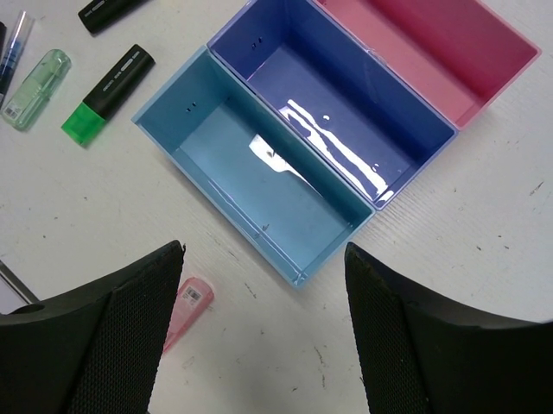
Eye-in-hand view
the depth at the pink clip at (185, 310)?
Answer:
28.9cm, roughly.
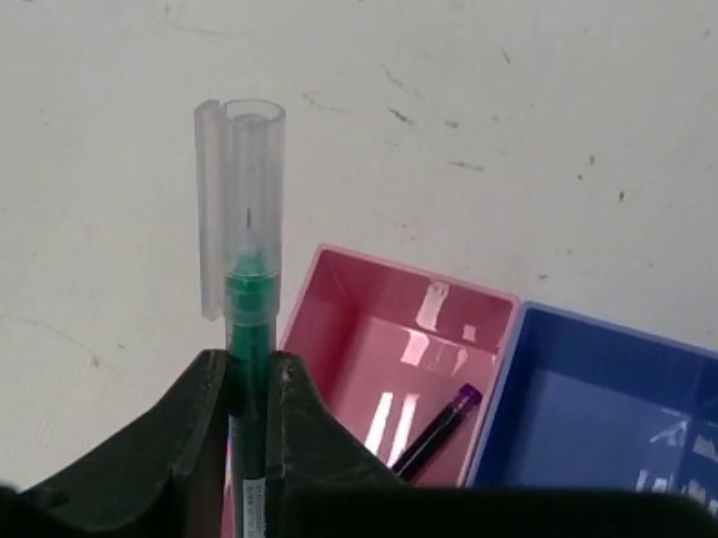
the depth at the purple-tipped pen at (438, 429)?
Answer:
29.5cm, roughly.
